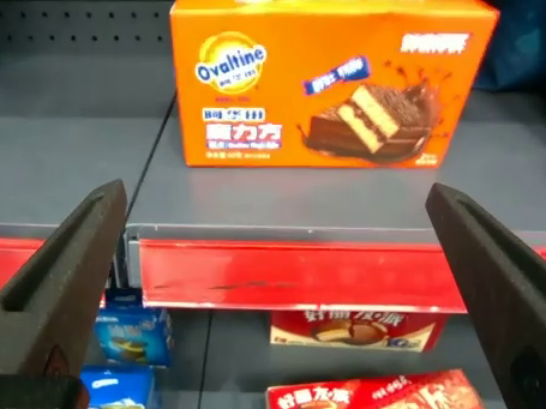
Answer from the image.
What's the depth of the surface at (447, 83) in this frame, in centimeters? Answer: 25.1 centimeters
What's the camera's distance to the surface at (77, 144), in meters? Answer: 0.298 meters
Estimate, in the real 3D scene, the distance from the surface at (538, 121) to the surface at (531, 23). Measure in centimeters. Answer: 9.6 centimeters
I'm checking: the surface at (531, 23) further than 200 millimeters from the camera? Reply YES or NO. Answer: YES
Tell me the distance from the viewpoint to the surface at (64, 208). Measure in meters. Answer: 0.240 meters
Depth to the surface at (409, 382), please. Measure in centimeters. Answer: 48.5 centimeters
